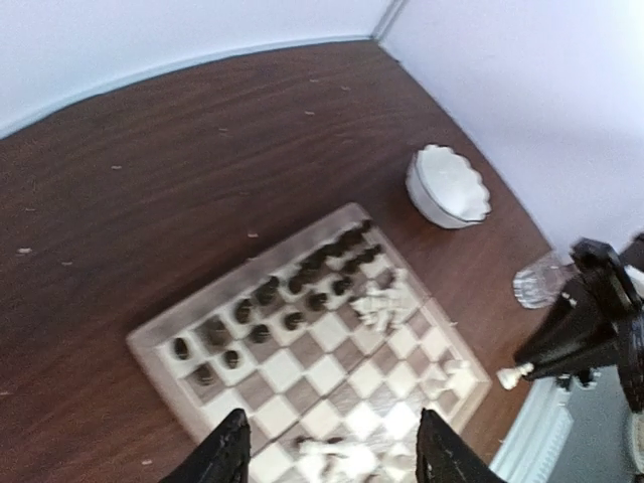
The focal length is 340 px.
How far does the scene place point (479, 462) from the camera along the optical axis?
62 mm

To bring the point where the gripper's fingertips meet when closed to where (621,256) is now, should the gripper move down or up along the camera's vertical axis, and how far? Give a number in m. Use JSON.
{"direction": "up", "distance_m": 0.050}

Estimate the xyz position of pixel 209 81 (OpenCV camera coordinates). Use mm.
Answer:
(-175, -246, 425)

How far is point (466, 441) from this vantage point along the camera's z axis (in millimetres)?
352

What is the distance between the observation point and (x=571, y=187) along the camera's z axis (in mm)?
563

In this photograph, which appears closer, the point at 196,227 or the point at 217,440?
the point at 217,440

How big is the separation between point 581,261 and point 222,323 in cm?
29.3

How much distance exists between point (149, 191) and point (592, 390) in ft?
2.611

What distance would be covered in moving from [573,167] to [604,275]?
0.511m

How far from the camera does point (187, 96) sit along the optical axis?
1.312 feet

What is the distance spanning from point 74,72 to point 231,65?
0.237 metres

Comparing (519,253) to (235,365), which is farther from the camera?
(519,253)

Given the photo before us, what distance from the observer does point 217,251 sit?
1.097 feet

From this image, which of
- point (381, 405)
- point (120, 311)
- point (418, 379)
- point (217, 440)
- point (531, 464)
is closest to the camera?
point (217, 440)

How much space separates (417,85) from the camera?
643 millimetres

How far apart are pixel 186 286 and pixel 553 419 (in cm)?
56.4

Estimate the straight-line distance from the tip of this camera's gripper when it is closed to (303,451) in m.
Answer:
0.209

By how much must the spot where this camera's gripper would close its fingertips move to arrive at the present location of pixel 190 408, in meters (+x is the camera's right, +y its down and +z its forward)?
(-0.116, 0.075, 0.149)

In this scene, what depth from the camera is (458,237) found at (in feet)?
1.601

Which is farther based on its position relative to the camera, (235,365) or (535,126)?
(535,126)

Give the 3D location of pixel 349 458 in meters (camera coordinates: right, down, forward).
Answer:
(0.017, 0.190, 0.274)

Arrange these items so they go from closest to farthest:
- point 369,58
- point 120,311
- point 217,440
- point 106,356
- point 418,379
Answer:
point 217,440
point 106,356
point 120,311
point 418,379
point 369,58

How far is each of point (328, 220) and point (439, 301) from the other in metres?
0.180

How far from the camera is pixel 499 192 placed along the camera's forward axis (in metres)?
0.596

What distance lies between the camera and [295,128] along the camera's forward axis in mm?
446

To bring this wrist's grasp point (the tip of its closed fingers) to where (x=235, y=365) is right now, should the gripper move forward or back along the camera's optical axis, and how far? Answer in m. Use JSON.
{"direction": "forward", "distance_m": 0.177}

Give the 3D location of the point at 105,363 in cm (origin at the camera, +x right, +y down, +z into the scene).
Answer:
(-20.2, 10.0, 24.6)
